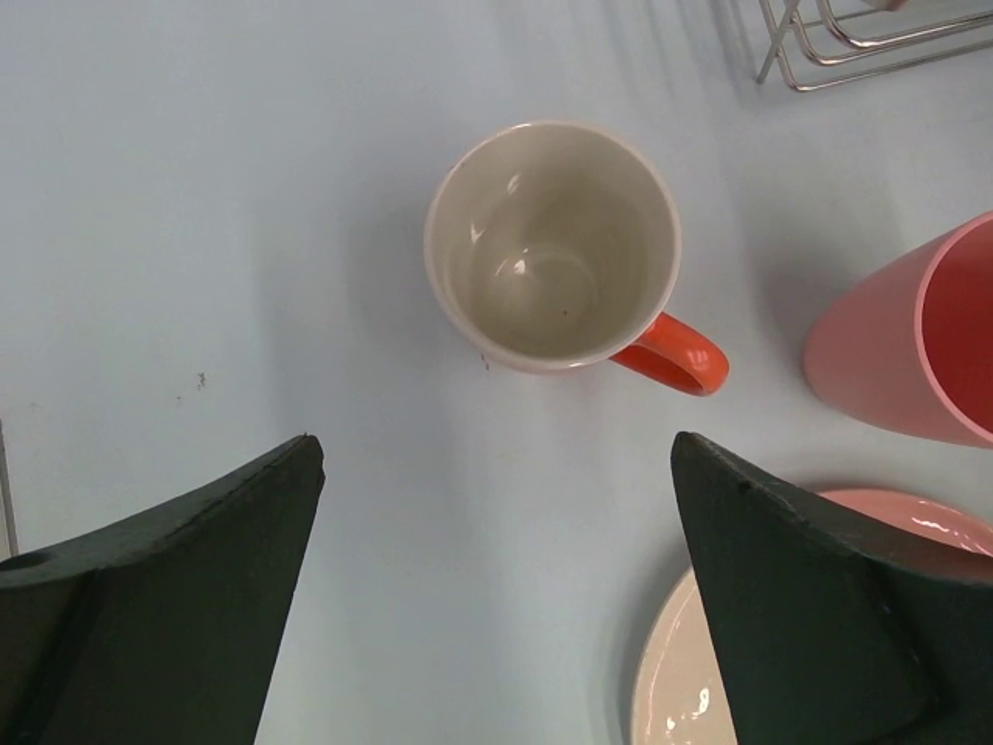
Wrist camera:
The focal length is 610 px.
Q1. Depth of the dish rack from the viewer? Measure in centimeters.
A1. Approximately 29.1 cm

Q2. Planning a pinch grasp: is the cup at pixel (553, 241) narrower than the 20 cm finger gap? (yes/no)
A2. Yes

Q3. Can you tell how far the cup at pixel (553, 241) is from the camera? Measure in centimeters.
A3. Approximately 28.1 cm

